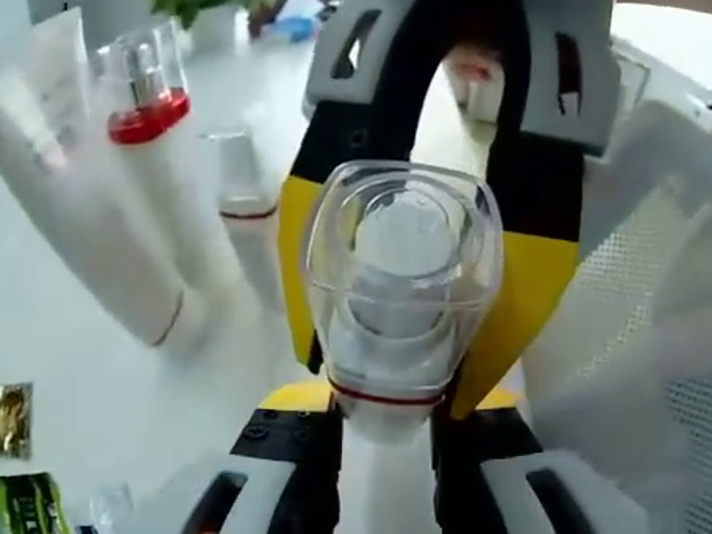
### From where the camera stands, is the white bottle near [392, 356] or the red-banded bottle near [147, 88] closer?
The white bottle.

### I need to know which is nearer the camera, the small bottle near [244, 189] or the surface at [509, 323].
The surface at [509, 323].

### which is deeper the surface at [185, 245] or the surface at [370, 509]
The surface at [185, 245].

### Compare the surface at [192, 228] with the surface at [163, 192]: which one is closer to the camera?
The surface at [163, 192].

